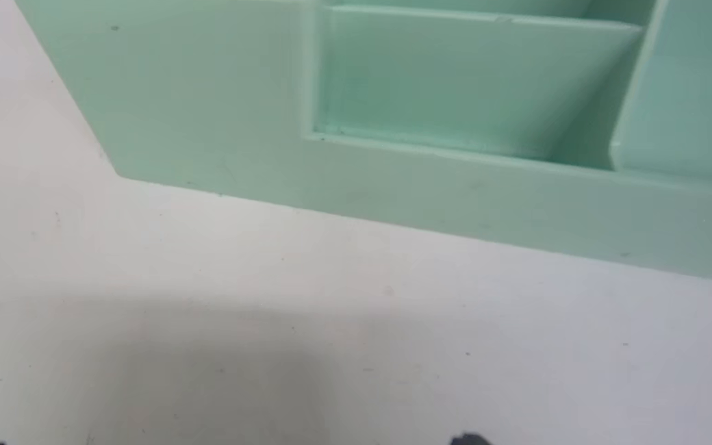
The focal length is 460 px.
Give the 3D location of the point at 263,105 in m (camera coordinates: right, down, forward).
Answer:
(-0.027, -0.031, 0.129)

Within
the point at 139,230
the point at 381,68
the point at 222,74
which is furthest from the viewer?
the point at 139,230

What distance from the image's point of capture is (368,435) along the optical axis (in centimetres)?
14.7

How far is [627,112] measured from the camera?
0.448ft

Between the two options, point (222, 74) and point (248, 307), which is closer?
point (222, 74)

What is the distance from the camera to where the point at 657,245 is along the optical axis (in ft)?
0.545

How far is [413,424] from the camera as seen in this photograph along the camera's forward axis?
150mm

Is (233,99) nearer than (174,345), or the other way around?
(233,99)

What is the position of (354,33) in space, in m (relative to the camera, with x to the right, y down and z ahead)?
(-0.001, -0.052, 0.138)

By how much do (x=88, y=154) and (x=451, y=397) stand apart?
0.544ft

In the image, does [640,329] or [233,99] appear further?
[640,329]

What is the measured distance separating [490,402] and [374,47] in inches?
4.14

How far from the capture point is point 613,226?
16.0 cm

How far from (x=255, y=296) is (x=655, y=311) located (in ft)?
0.410

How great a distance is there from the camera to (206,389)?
0.147 metres

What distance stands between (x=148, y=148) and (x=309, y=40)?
0.076m

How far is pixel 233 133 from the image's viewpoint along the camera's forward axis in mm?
140

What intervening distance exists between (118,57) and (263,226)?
0.079m

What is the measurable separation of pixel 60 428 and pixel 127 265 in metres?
0.057

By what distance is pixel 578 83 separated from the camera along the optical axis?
0.493 ft

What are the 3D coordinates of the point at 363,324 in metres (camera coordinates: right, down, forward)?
(0.001, 0.032, 0.162)

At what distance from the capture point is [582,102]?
0.155m

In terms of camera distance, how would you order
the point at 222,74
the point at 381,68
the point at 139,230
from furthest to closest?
1. the point at 139,230
2. the point at 381,68
3. the point at 222,74
